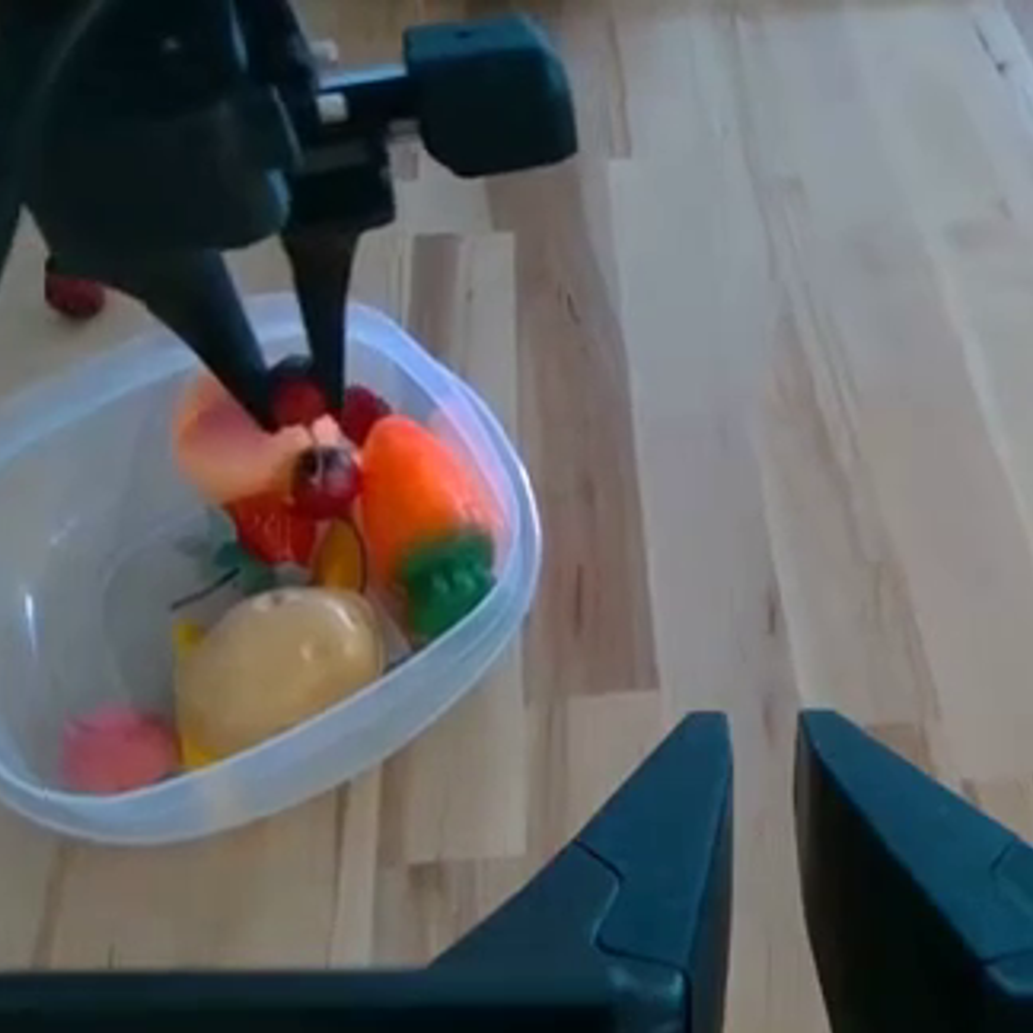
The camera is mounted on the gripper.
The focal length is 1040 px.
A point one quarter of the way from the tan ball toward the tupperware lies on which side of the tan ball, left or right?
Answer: left
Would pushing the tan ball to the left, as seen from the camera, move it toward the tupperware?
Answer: yes
